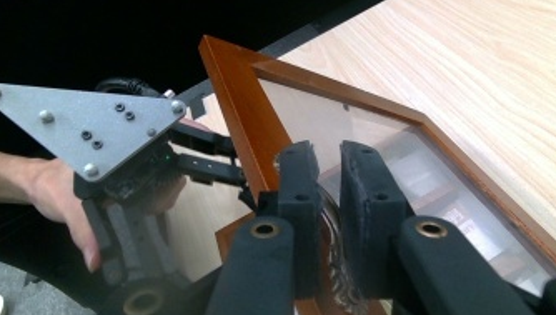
Input: Which is the more faraway one, the spot at pixel 541,262 or the spot at pixel 297,2?
A) the spot at pixel 541,262 B) the spot at pixel 297,2
Output: B)
Input: the spot at pixel 435,299 or the spot at pixel 158,64 nearer to camera
A) the spot at pixel 158,64 B) the spot at pixel 435,299
Output: B)
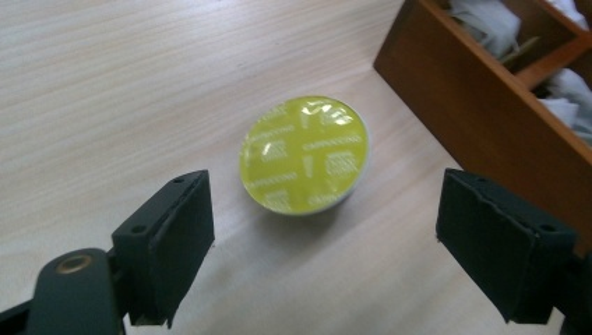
Input: the spot at pixel 528,176 or the spot at pixel 38,35 nearer to camera
A) the spot at pixel 528,176 B) the spot at pixel 38,35
Output: A)
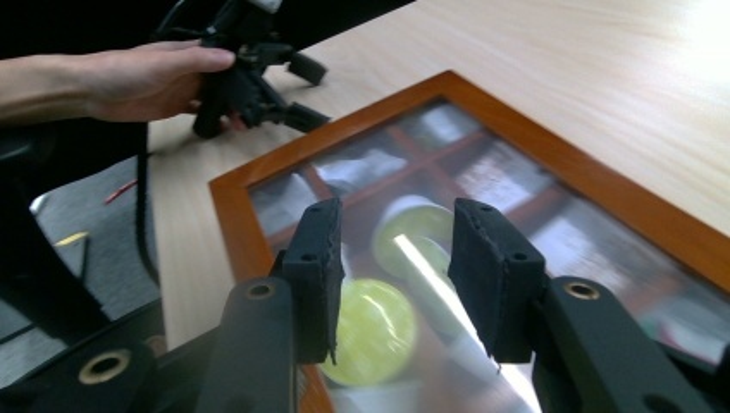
Input: the spot at pixel 26,355 or the spot at pixel 548,307 nearer to camera
A) the spot at pixel 548,307 B) the spot at pixel 26,355
Output: A)
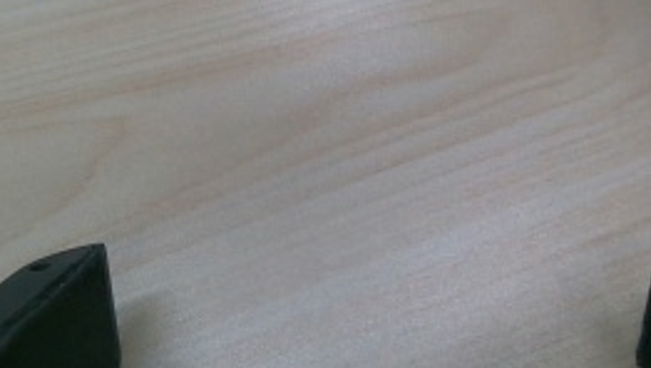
Input: the spot at pixel 413,234 or the spot at pixel 441,16 nearer to camera
A) the spot at pixel 441,16 B) the spot at pixel 413,234
Output: B)
